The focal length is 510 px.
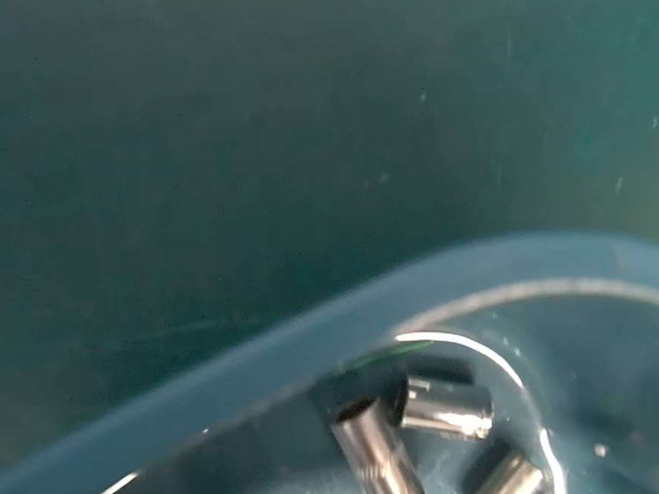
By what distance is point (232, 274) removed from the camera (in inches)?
4.41

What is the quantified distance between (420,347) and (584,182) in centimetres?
5.3

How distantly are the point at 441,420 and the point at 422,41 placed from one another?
7.7cm

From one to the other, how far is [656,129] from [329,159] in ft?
0.254

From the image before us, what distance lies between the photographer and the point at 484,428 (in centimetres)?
10.9

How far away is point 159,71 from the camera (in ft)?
0.358

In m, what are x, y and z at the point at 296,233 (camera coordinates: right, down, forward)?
(-0.006, -0.002, 0.112)

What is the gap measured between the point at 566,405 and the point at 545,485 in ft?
0.071

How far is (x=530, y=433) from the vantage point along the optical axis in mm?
116

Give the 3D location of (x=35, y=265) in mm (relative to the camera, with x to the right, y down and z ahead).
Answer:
(-57, 4, 110)

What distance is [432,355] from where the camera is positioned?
11.3 centimetres

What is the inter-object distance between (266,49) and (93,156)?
3.9 centimetres

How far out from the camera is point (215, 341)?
112 mm

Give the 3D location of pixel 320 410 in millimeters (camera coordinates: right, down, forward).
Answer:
(-2, 35, 113)

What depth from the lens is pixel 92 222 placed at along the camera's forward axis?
11.0 centimetres

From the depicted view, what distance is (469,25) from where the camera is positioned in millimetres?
112

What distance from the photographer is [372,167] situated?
4.42 inches

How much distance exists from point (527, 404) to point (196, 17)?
0.346 feet
